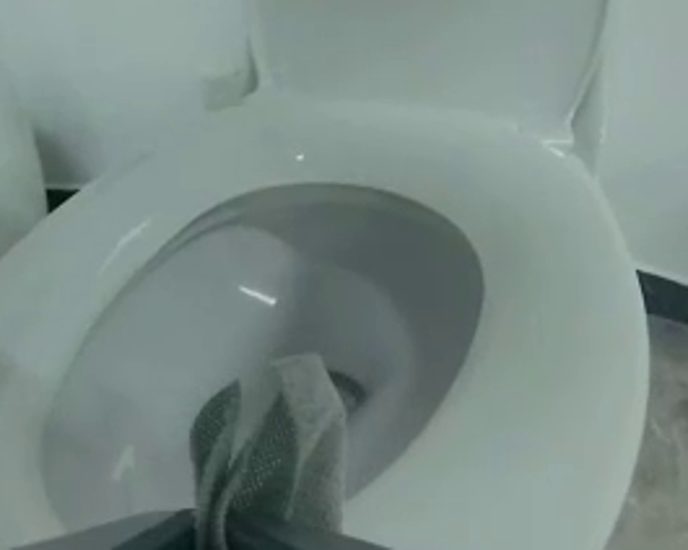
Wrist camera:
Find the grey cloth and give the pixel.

(263, 465)

